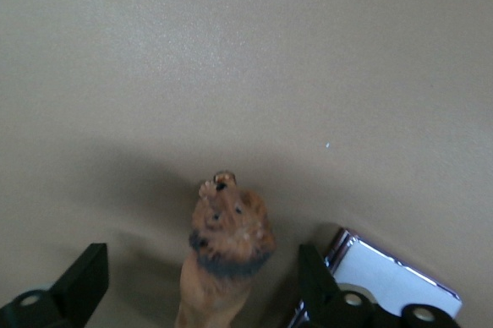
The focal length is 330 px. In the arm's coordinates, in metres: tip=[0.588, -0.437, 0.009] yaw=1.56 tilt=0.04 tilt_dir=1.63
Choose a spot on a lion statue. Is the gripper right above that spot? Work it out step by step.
Lion statue: at (227, 247)
Where the gripper would land: (204, 252)
Offset right in the image ≈ 0.010 m
Offset up in the image ≈ 0.023 m
Image right, in the arm's axes = (cos(yaw), sin(yaw)) = (cos(1.56), sin(1.56)) = (0.011, 1.000)
Image up, in the arm's axes = (-sin(yaw), cos(yaw)) = (-1.000, 0.011)
Move = offset right × image right + offset up × image up = 0.010 × (0.011, 1.000) + 0.023 × (-1.000, 0.011) = (-0.023, 0.010) m
New position = tip + move = (0.588, -0.437) + (-0.023, 0.010) = (0.565, -0.427) m
Length of the move = √((-0.023)² + 0.010²) = 0.025 m
Lined up (within 0.02 m)? 0.025 ≥ 0.02, so no
